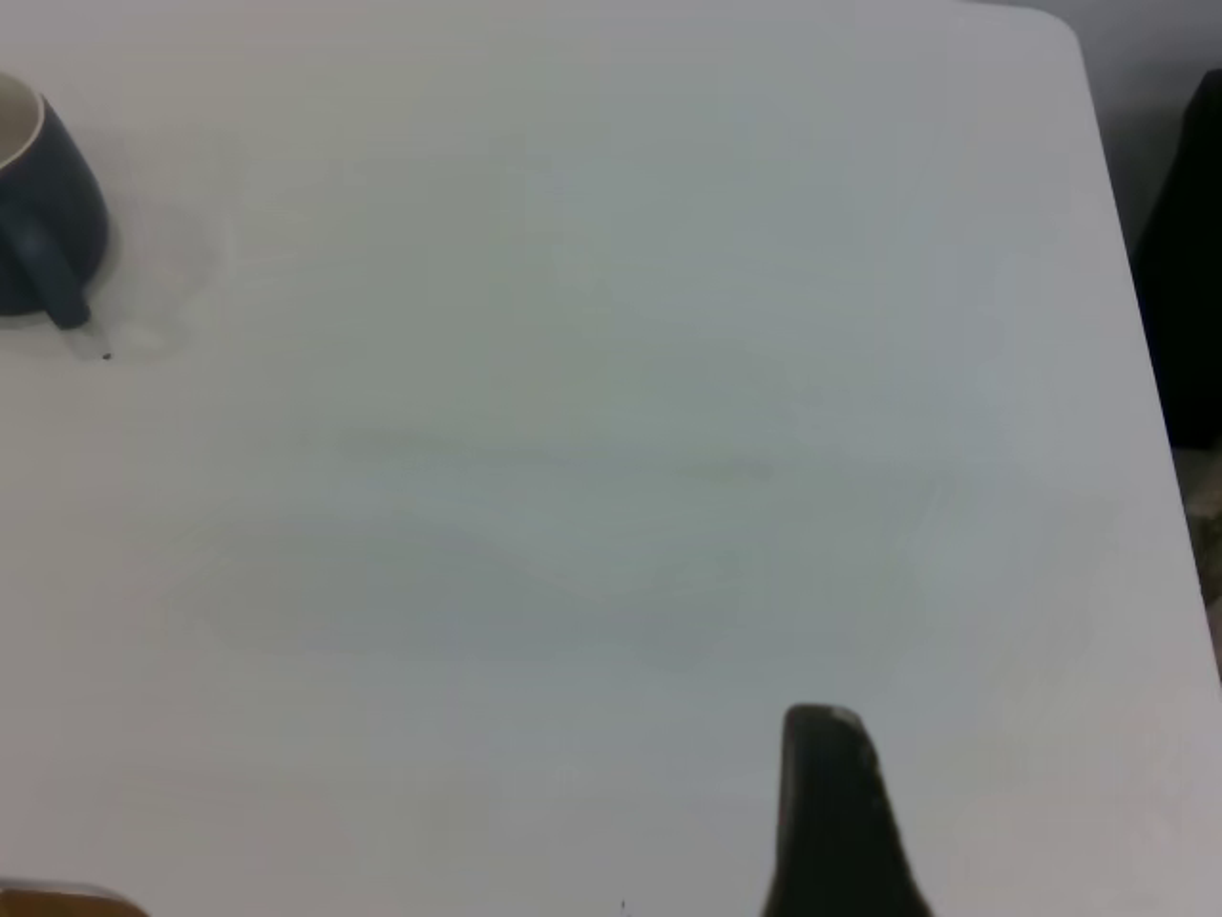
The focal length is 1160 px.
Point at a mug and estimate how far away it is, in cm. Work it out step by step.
Position in the image: (52, 209)
Edge pixels: (54, 111), (54, 321)
Span in pixels = 321 - 111 = 210 px
Actual span ≈ 9.4 cm
Distance from the camera = focal length * actual span / span in pixels = 1160 * 9.4 / 210 = 51.9 cm
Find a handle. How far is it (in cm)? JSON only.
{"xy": [44, 262], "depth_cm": 51.8}
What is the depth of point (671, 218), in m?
0.61
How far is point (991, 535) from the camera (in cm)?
52.5
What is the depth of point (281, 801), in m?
0.45
